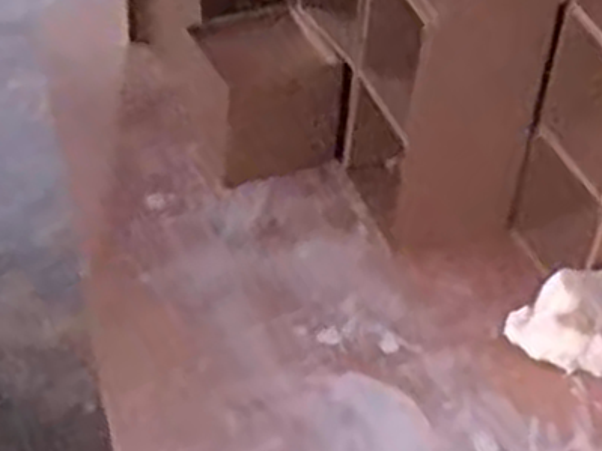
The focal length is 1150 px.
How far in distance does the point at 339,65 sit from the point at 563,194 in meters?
0.224

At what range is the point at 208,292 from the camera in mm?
975

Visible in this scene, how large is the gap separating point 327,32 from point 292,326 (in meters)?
0.274

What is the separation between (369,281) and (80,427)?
992mm

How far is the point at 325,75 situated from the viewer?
103.5 cm

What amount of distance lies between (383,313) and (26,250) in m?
1.425

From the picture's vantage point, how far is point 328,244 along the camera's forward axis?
97.8 cm

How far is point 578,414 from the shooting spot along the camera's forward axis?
2.808ft

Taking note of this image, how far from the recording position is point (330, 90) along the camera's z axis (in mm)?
1039

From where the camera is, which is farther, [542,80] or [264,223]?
[264,223]

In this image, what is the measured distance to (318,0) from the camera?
100.9cm

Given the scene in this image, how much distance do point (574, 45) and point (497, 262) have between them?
8.37 inches

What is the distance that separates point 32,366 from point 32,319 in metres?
0.106

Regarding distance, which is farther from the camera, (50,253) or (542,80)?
(50,253)

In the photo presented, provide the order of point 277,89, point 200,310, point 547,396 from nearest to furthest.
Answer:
1. point 547,396
2. point 200,310
3. point 277,89

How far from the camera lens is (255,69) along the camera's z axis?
42.81 inches

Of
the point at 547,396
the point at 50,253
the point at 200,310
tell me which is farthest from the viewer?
the point at 50,253

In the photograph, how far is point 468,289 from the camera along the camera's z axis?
1.006m

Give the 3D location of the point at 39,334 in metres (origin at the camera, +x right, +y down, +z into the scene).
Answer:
(-0.463, 0.193, 2.043)

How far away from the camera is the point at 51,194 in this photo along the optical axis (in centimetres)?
228.4

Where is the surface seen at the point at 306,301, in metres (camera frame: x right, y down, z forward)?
(0.004, 0.060, 0.926)

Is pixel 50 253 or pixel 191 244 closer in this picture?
pixel 191 244

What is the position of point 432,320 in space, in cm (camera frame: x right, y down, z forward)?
(10.7, 7.7, 94.7)
